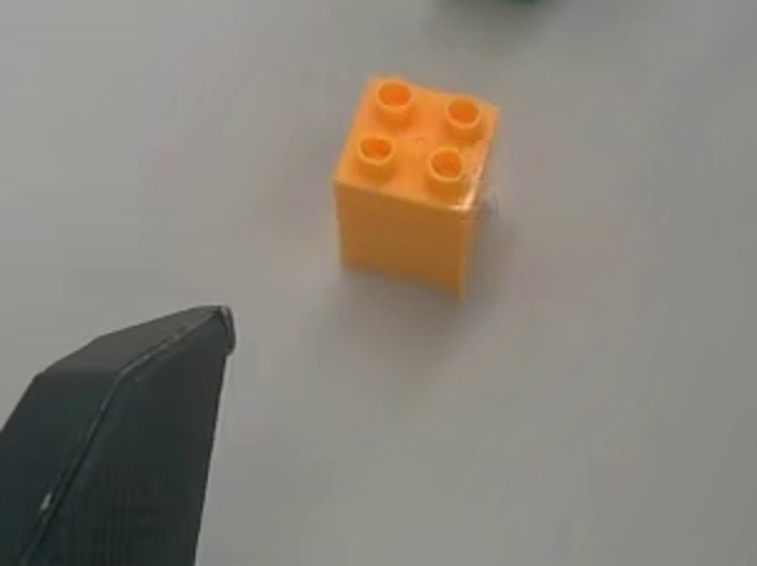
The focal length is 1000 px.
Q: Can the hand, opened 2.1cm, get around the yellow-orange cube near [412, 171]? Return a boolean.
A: False
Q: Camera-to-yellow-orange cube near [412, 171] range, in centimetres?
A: Approximately 20.9cm
